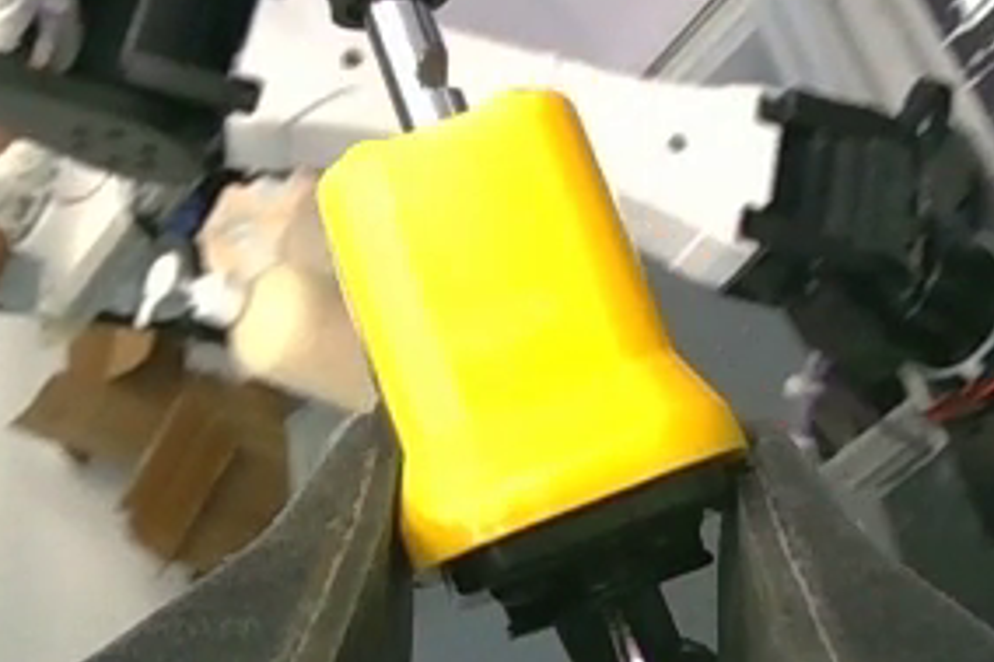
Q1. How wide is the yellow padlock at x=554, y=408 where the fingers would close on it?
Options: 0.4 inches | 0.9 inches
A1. 0.9 inches

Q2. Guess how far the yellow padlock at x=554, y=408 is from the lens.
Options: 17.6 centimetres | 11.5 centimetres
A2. 11.5 centimetres

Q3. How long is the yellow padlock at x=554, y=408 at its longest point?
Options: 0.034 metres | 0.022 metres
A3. 0.034 metres

